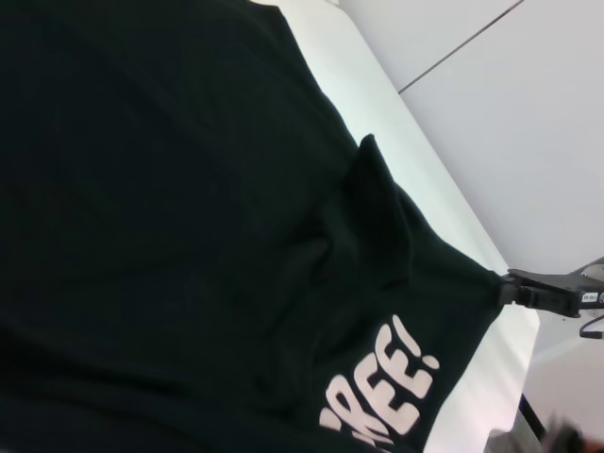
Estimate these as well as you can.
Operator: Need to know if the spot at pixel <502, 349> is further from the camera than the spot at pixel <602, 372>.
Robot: No
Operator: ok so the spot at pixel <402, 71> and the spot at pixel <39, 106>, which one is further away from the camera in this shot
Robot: The spot at pixel <402, 71>
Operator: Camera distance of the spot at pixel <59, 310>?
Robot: ~10 in
